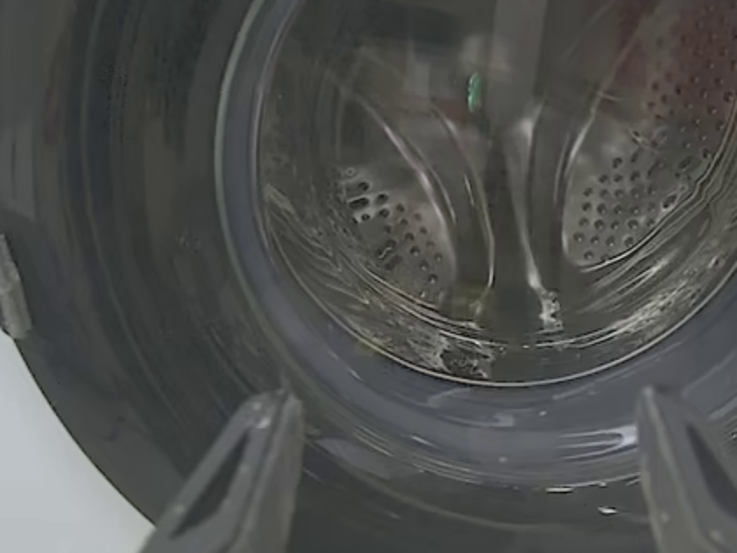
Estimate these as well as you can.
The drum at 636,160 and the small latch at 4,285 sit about 0.305m from each other.
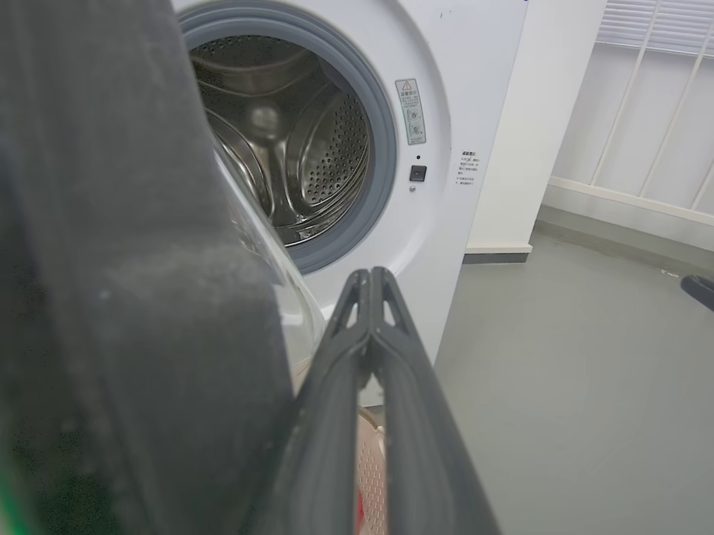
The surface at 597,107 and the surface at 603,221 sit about 0.544m from each other.
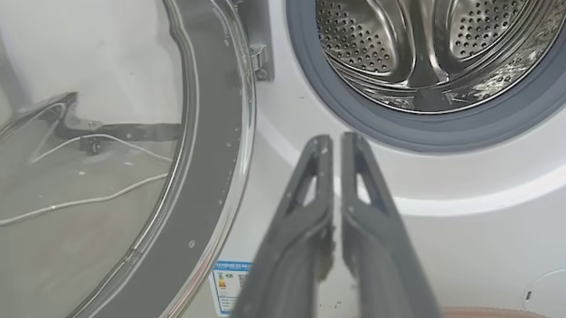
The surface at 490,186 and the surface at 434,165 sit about 0.075m from each other.
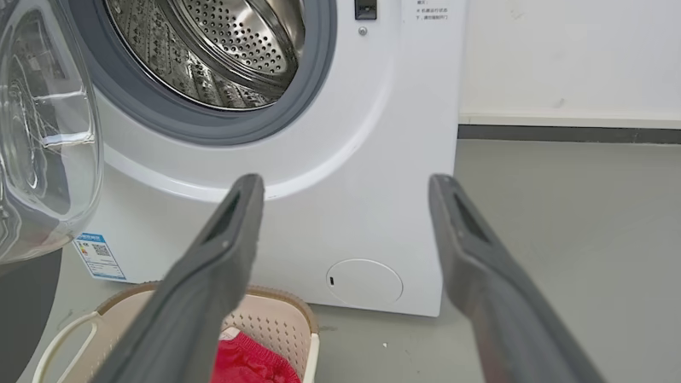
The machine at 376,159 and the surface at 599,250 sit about 0.532m from each other.
